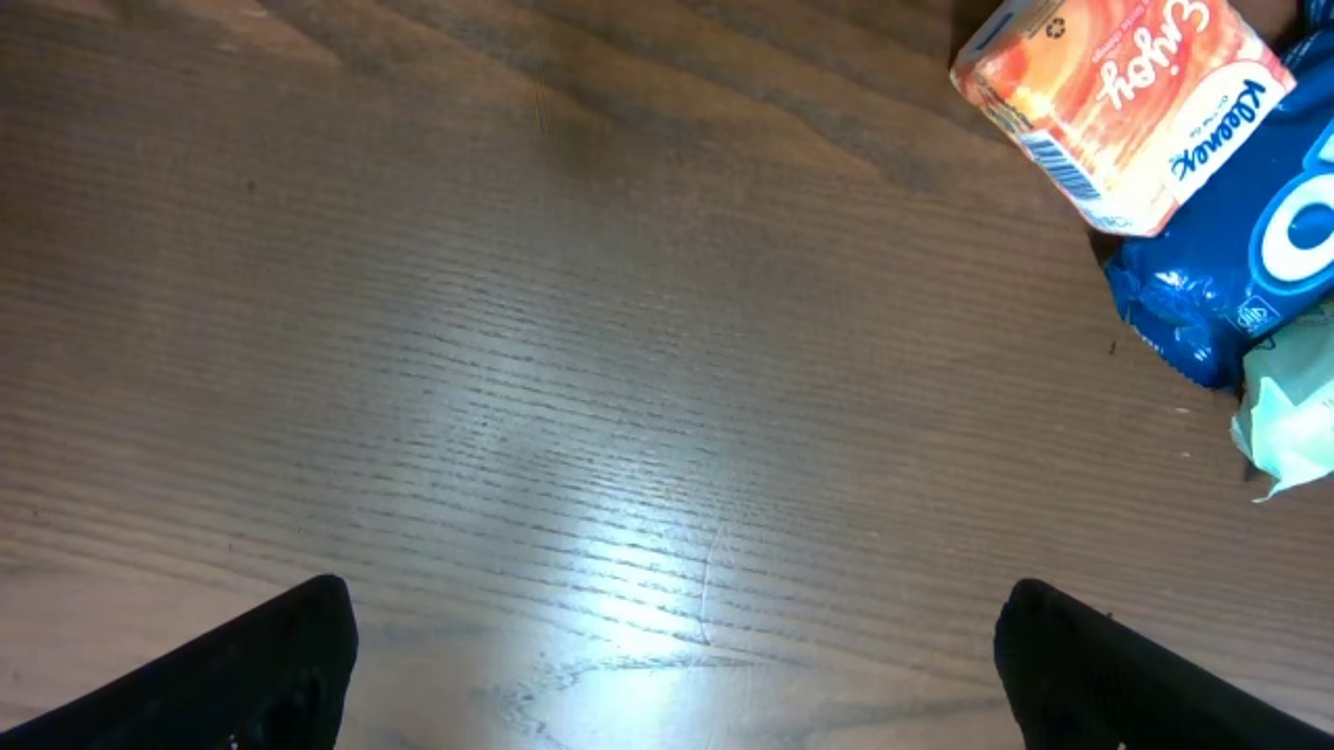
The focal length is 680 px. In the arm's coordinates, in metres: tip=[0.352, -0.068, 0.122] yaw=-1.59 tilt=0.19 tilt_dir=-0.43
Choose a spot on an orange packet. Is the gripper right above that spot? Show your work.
Orange packet: at (1128, 86)
Where the gripper would land: (638, 364)
Offset right in the picture: about 0.129 m
Offset up in the picture: about 0.084 m
Picture right, in the arm's axes = (cos(yaw), sin(yaw)) = (cos(-1.59), sin(-1.59)) = (-0.019, -1.000)
Picture up, in the arm's axes = (-sin(yaw), cos(yaw)) = (1.000, -0.019)
Move = offset right * picture right + offset up * picture up = 0.129 * (-0.019, -1.000) + 0.084 * (1.000, -0.019) = (0.082, -0.131) m
Target = tip + move = (0.352, -0.068) + (0.082, -0.131) = (0.434, -0.199) m
Length of the move = sqrt(0.082^2 + (-0.131)^2) = 0.155 m
Lined up (within 0.02 m)? 0.155 >= 0.02, so no
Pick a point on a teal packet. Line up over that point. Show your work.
Teal packet: at (1285, 415)
Where the gripper would land: (638, 364)
Offset right in the picture: about 0.192 m
Offset up in the picture: about -0.007 m
Picture right, in the arm's axes = (cos(yaw), sin(yaw)) = (cos(-1.59), sin(-1.59)) = (-0.019, -1.000)
Picture up, in the arm's axes = (-sin(yaw), cos(yaw)) = (1.000, -0.019)
Move = offset right * picture right + offset up * picture up = 0.192 * (-0.019, -1.000) + (-0.007) * (1.000, -0.019) = (-0.011, -0.192) m
Target = tip + move = (0.352, -0.068) + (-0.011, -0.192) = (0.341, -0.260) m
Length of the move = sqrt((-0.011)^2 + (-0.192)^2) = 0.192 m
Lined up already (within 0.02 m)? 0.192 >= 0.02, so no
